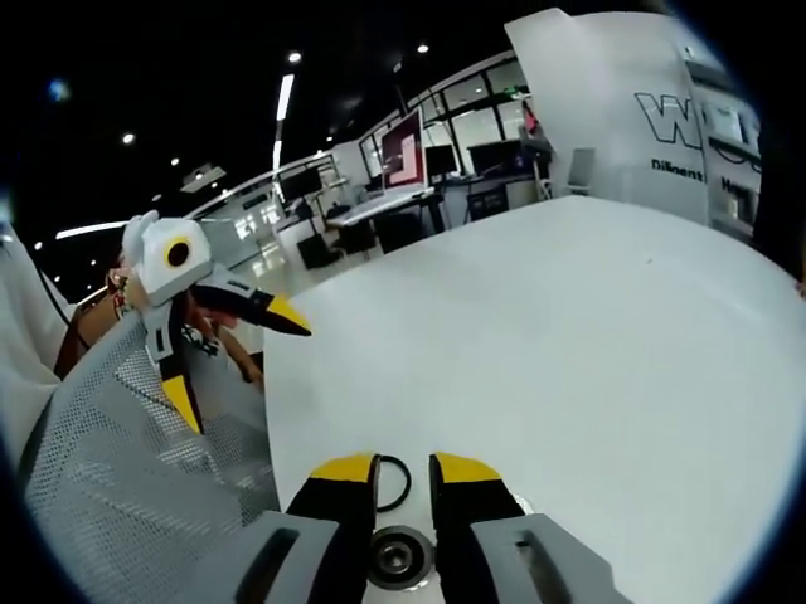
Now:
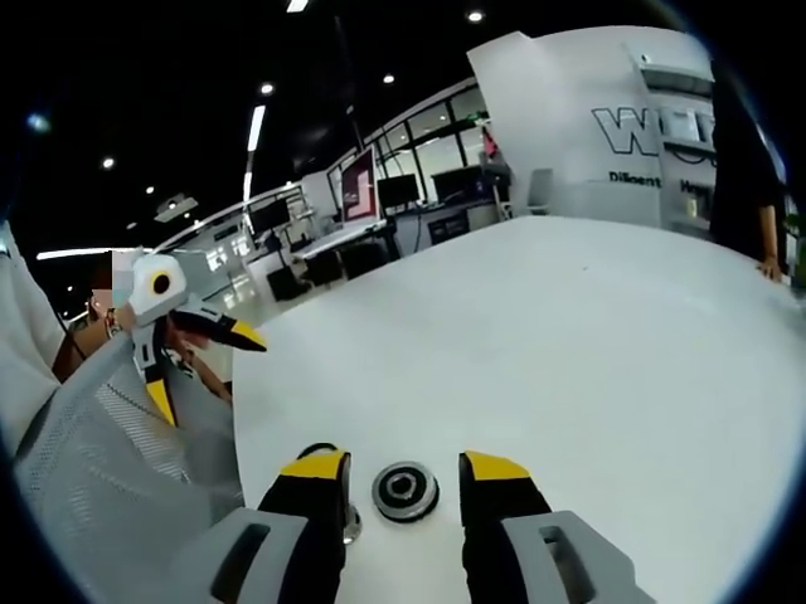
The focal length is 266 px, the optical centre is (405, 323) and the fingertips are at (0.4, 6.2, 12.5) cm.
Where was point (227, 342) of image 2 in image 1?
[261, 324]
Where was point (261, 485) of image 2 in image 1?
[294, 484]
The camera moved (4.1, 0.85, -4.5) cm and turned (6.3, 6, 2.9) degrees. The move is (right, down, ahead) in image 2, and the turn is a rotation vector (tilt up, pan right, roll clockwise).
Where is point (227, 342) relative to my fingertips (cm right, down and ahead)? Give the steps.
Match in image 1: (261, 324)
Lens distortion: too large to triangulate
Depth by eye ≈ 26.3 cm
Right of the camera ≈ -21.0 cm
Down from the camera ≈ 2.2 cm
Offset = (right, down, depth) − fingertips = (-21.0, 2.2, 26.3) − (0.4, 6.2, 12.5) = (-21.4, -4.0, 13.8) cm
Between the fingers? no
